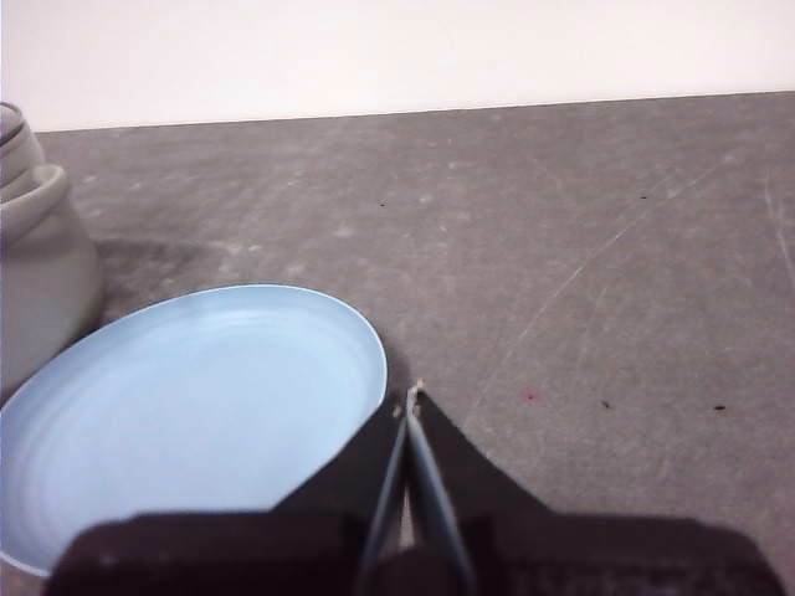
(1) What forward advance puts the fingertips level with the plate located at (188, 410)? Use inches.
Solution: 5.9 in.
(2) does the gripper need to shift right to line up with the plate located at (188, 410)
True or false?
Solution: false
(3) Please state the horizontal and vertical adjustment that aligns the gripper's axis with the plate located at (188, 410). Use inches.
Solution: Left: 4.7 in / down: 3.8 in.
